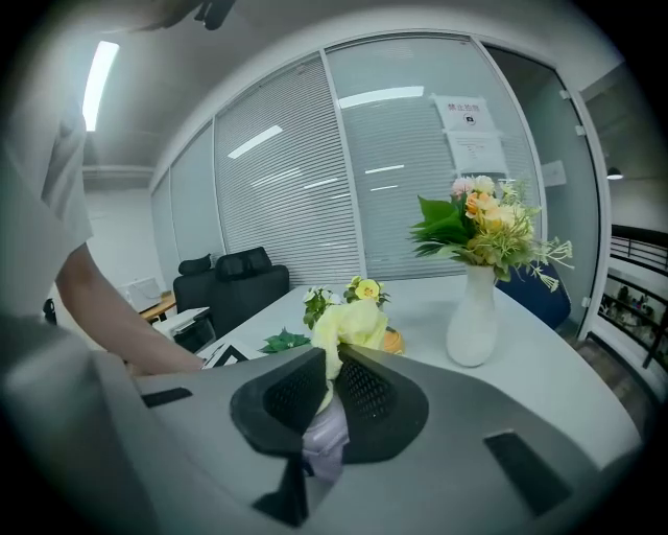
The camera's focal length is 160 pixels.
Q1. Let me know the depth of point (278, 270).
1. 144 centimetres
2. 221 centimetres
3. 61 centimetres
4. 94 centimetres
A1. 4. 94 centimetres

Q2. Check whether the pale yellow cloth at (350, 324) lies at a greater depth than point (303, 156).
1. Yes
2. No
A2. 2. No

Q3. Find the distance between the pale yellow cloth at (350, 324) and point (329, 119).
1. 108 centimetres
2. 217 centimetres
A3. 1. 108 centimetres

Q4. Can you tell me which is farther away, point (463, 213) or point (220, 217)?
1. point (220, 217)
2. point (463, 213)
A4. 1. point (220, 217)

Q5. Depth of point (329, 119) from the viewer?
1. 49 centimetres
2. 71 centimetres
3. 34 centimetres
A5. 2. 71 centimetres

